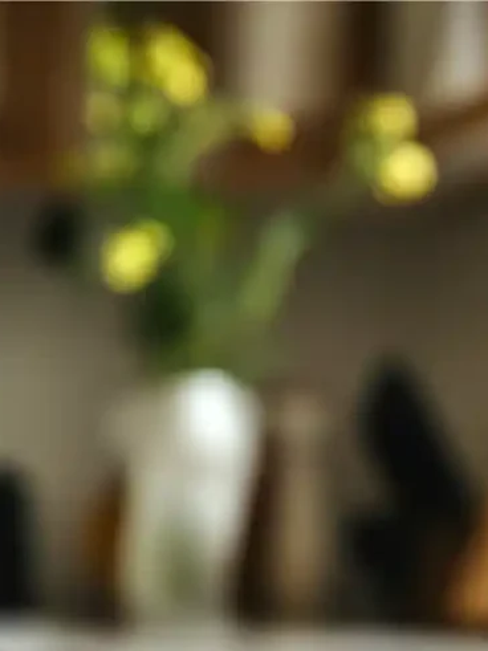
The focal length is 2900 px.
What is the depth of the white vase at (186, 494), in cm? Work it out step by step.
Edges: (186, 372), (195, 618)
True span ~ 17.7 cm
Apparent span = sqrt((195 - 186)**2 + (618 - 372)**2) = 246 px
Distance = focal length * true span / apparent span = 2900 * 17.7 / 246 = 208.7 cm
